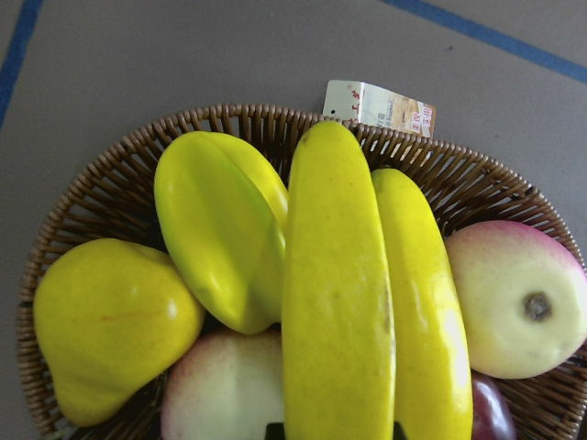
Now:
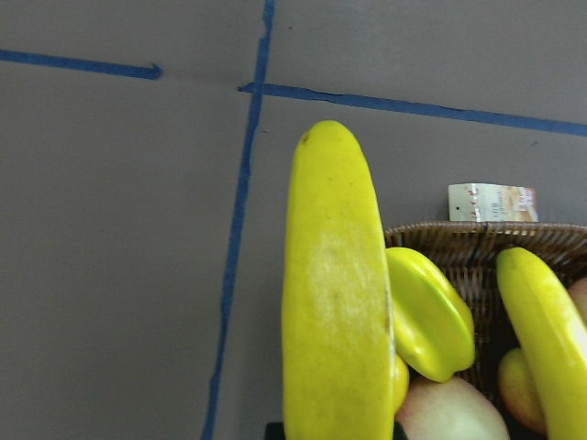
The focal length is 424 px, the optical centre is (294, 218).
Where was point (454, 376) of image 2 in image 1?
[271, 329]
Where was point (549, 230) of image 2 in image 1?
[439, 152]
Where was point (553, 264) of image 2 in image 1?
[437, 207]
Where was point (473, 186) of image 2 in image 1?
[361, 86]
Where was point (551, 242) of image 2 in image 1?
[439, 172]
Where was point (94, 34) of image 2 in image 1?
out of view
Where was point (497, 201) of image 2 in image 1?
[386, 112]
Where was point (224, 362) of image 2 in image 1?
out of view
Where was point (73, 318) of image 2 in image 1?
out of view
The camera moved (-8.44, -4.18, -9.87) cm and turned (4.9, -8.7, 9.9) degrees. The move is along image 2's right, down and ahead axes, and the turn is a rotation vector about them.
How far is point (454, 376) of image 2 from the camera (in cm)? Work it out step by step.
In image 1: (271, 329)
Lens distortion: small
With the camera's turn undone = (271, 329) rotated by (-4.9, 8.7, -9.9) degrees = (359, 366)
Disparity in x = 359 - 454 = -95 px
Pixels from centre = 359 - 294 = 65 px
Depth = (focal length * move right - pixels from centre * move ahead) / disparity = (424 * (-8.44) - 65 * (-9.87)) / (-95) = (-3578.56 - (-641.55)) / (-95) = -2937.01 / (-95) = 30.9 cm
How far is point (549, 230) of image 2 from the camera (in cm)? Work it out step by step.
In image 1: (439, 152)
Lens distortion: small
With the camera's turn undone = (439, 152) rotated by (-4.9, 8.7, -9.9) degrees = (501, 155)
Disparity in y = 155 - 230 = -75 px
Pixels from centre = 155 - 218 = -63 px
Depth = (focal length * move down - pixels from centre * move ahead) / disparity = (424 * (-4.18) - (-63) * (-9.87)) / (-75) = (-1772.32 - 621.81) / (-75) = -2394.13 / (-75) = 31.9 cm
